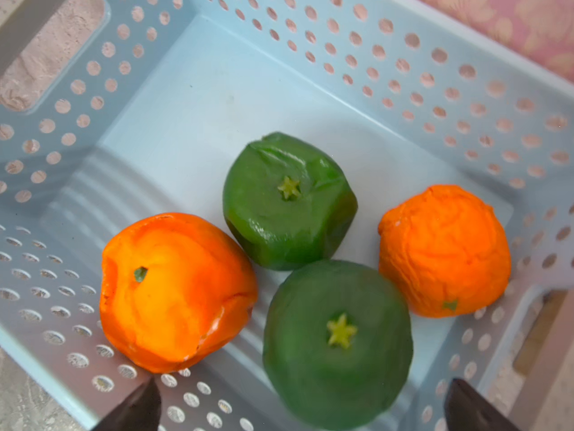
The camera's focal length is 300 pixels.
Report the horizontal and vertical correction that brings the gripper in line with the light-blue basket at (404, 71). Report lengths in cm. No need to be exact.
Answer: 6 cm right; 8 cm up
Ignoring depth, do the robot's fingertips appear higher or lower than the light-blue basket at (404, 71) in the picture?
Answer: lower
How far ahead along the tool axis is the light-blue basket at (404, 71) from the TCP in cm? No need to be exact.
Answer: around 12 cm
